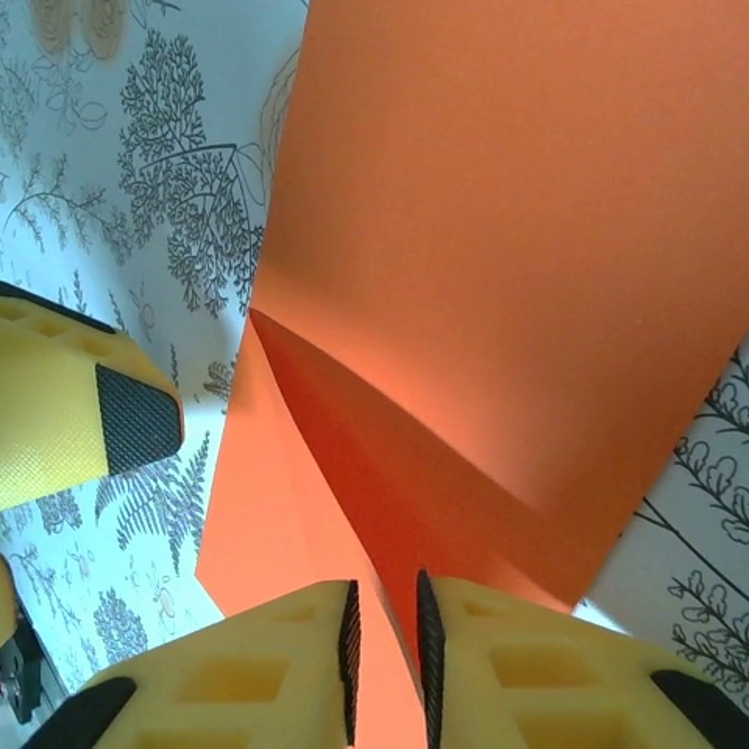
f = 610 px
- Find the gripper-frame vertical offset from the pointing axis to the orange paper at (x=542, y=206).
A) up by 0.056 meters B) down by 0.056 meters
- A)
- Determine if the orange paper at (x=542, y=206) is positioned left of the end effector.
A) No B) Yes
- A)
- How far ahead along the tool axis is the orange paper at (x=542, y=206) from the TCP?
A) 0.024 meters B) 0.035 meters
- A)
